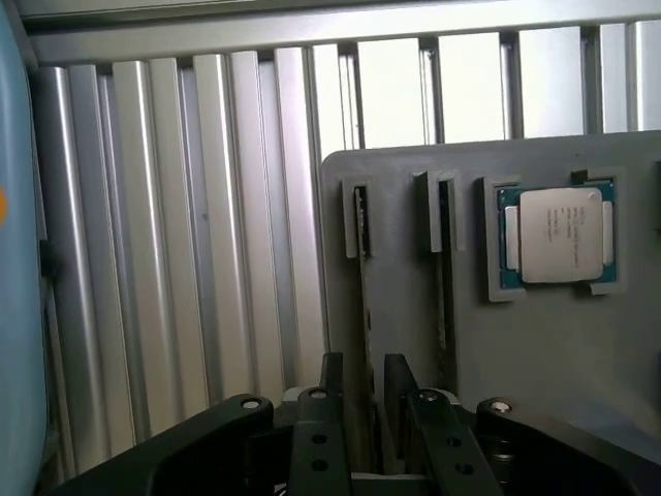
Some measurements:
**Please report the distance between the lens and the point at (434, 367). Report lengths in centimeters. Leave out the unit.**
19.9

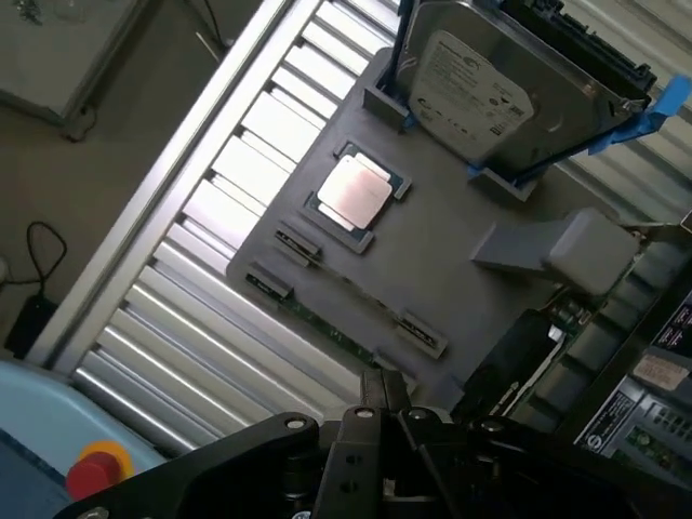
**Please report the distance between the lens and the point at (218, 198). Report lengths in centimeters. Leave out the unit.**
32.1

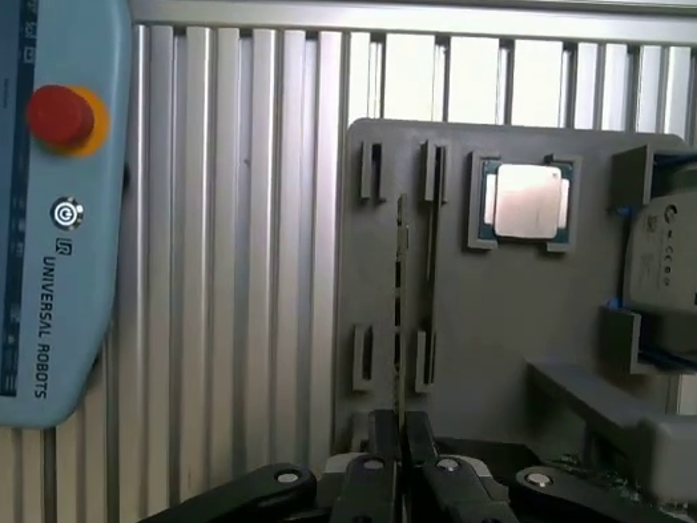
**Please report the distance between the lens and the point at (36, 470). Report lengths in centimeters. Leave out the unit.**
32.5

